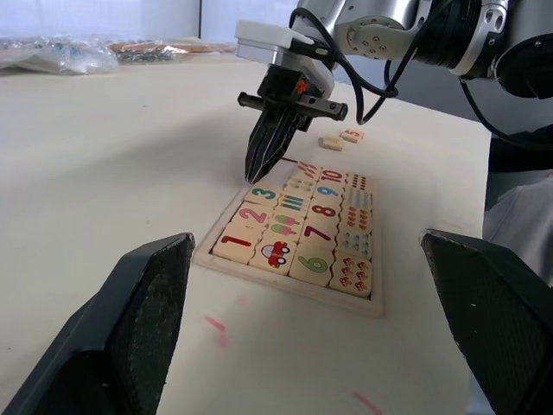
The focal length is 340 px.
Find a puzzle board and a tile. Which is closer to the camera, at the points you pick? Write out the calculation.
Puzzle board: at (298, 233), depth ≈ 28.4 cm
Tile: at (312, 263), depth ≈ 25.5 cm
Compare the depths: 25.5 < 28.4
Closer: tile
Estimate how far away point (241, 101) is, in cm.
34.9
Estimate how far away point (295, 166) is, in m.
0.389
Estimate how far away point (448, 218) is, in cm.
34.7
